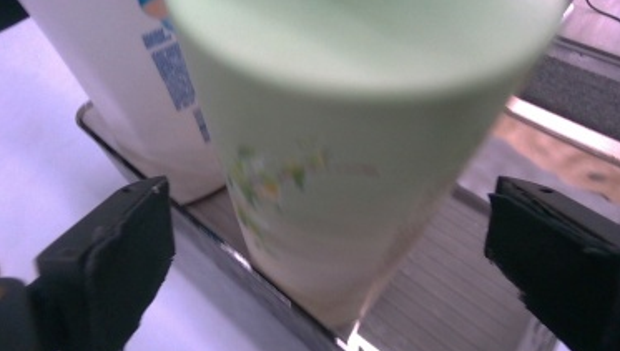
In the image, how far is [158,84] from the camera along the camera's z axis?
16.6 centimetres

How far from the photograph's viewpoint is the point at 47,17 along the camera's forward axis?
131mm

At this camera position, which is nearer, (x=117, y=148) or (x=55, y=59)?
(x=117, y=148)

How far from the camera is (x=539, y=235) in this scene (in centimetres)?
7.7

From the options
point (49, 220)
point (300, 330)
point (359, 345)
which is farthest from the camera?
point (49, 220)

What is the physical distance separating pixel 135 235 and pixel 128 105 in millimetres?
115

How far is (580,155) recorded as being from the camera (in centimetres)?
19.2

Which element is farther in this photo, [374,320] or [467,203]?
[467,203]

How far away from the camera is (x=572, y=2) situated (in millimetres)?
1331

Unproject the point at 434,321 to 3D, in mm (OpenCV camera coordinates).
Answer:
(71, 84, 209)

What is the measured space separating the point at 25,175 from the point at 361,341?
26.6 centimetres

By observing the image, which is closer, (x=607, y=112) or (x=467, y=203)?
(x=467, y=203)

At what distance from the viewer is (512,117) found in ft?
0.659

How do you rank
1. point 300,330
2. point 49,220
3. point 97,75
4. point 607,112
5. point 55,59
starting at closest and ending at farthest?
point 97,75, point 300,330, point 49,220, point 55,59, point 607,112

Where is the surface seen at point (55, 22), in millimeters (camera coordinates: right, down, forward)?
(-97, -59, 133)

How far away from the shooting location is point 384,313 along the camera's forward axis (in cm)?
21.1

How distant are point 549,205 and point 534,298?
20mm

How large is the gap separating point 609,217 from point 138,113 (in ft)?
0.828

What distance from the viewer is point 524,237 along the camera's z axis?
81 mm

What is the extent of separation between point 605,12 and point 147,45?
6.045ft

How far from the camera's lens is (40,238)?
0.235m

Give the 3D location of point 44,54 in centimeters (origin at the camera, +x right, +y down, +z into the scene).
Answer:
(-25.8, -11.8, 33.7)

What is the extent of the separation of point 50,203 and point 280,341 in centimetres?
18.9
